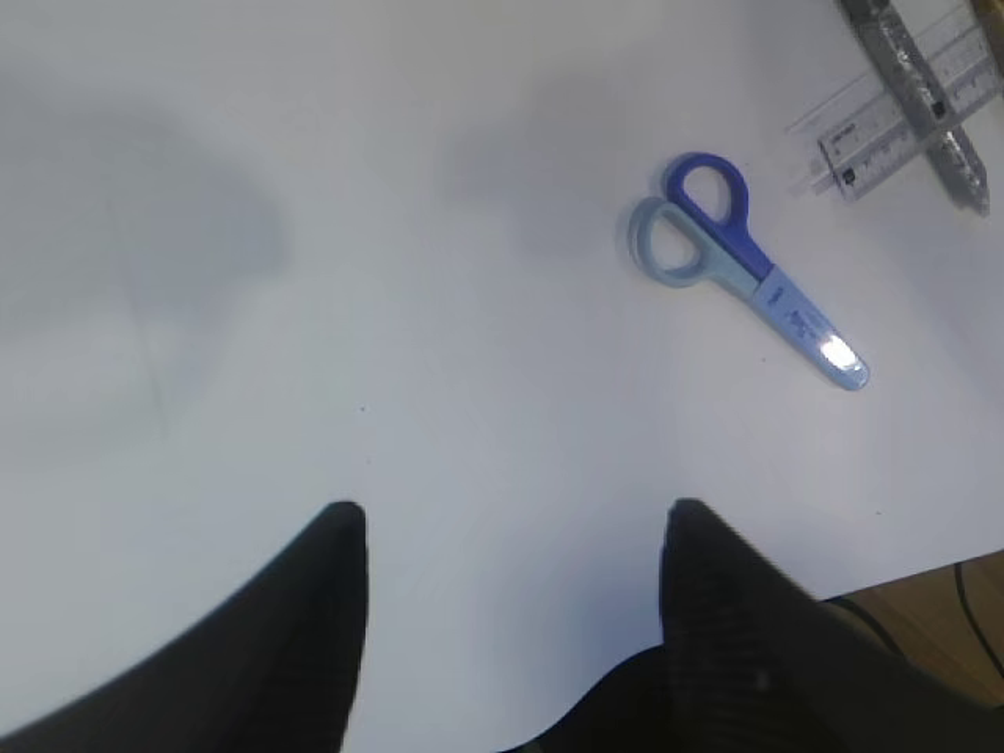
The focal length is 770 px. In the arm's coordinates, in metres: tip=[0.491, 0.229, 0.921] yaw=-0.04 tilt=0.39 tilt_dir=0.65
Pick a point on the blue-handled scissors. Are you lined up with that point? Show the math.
Blue-handled scissors: at (738, 267)
Where the gripper would land: (384, 400)
Error right in the picture: about 0.125 m
Error up in the picture: about 0.044 m
Picture right, in the arm's axes = (cos(yaw), sin(yaw)) = (cos(-0.04), sin(-0.04)) = (0.999, -0.040)
Picture up, in the arm's axes = (-sin(yaw), cos(yaw)) = (0.040, 0.999)
Move = error right * picture right + error up * picture up = 0.125 * (0.999, -0.040) + 0.044 * (0.040, 0.999) = (0.127, 0.039) m
Goal = tip + move = (0.491, 0.229) + (0.127, 0.039) = (0.618, 0.268) m
Distance to move = sqrt(0.127^2 + 0.039^2) = 0.133 m
Lined up (within 0.02 m)? 0.133 >= 0.02, so no
